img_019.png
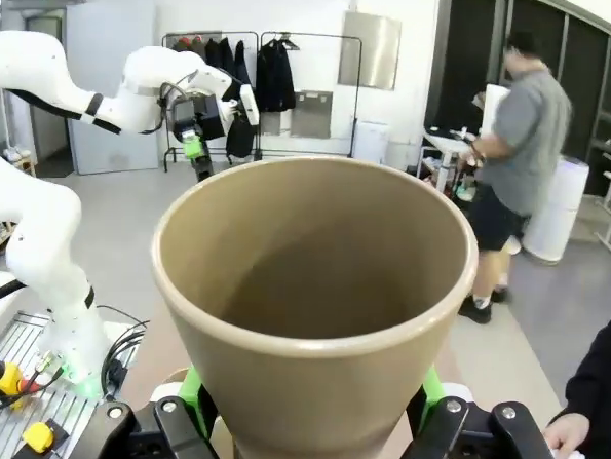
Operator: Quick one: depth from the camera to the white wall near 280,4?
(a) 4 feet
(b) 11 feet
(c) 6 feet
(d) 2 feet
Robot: (b)
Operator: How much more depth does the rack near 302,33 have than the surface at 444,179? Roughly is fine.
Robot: 2 feet.
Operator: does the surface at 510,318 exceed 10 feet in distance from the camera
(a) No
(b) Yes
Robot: (a)
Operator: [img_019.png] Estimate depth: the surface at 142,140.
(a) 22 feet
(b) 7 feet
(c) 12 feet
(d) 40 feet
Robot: (c)
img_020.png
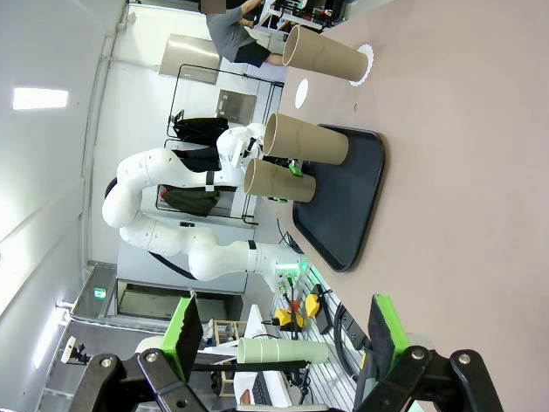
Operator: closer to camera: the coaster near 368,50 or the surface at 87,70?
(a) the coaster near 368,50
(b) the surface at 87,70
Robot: (a)
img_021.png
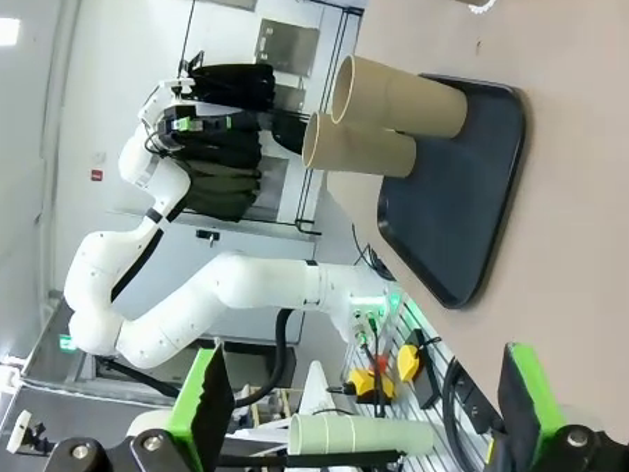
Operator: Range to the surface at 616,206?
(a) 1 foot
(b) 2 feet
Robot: (a)
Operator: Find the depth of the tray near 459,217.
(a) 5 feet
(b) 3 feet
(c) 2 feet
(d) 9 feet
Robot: (c)
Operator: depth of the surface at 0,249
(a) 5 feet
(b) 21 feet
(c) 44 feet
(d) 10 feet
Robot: (d)
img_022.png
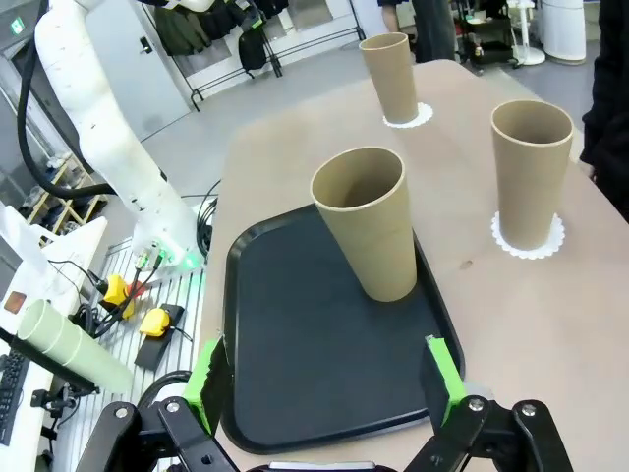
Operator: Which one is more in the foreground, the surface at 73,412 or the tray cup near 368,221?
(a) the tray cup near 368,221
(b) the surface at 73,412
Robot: (a)
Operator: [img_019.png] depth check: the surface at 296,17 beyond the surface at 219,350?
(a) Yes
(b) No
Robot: (a)
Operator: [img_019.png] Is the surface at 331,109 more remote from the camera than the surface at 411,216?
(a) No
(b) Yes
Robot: (b)
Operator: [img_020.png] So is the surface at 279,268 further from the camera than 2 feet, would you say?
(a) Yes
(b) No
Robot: (a)
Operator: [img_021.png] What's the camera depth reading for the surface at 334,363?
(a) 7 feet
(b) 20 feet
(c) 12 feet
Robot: (c)
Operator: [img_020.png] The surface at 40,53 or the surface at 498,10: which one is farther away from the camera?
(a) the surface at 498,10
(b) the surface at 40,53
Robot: (b)
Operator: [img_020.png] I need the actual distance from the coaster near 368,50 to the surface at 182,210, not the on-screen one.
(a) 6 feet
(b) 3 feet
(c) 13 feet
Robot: (c)
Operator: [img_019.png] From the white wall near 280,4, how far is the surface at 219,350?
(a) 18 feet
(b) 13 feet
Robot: (b)
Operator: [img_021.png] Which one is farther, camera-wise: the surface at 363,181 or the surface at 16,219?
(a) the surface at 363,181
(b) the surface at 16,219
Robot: (b)
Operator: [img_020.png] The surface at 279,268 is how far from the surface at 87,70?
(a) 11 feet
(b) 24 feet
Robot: (a)
